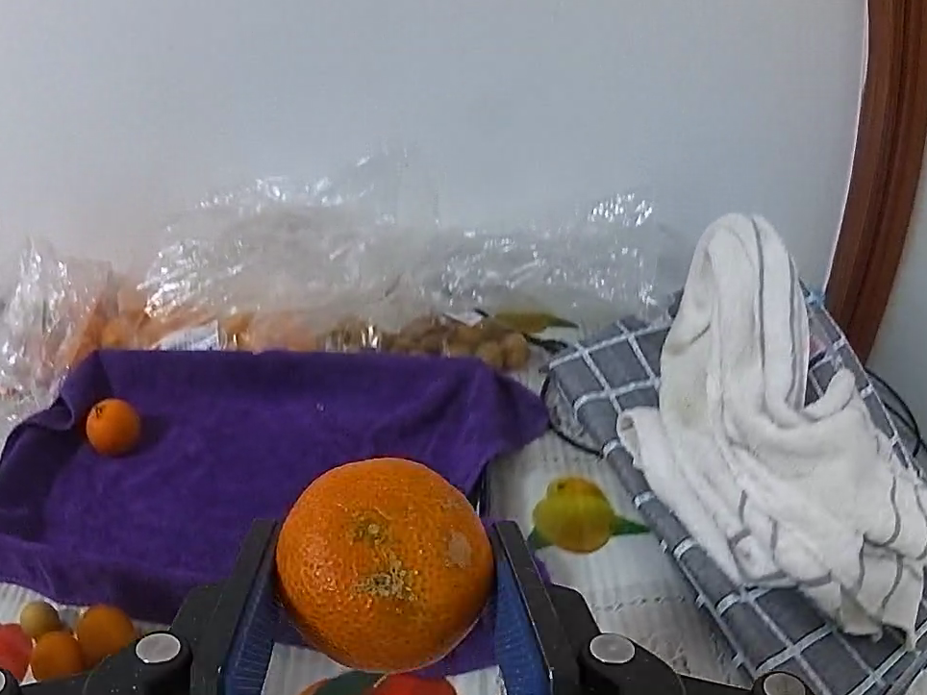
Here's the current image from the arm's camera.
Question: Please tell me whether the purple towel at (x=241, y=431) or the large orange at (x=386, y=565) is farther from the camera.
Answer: purple towel

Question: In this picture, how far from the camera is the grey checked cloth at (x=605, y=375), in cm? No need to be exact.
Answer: 39

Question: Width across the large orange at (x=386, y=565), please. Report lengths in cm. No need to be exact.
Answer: 4

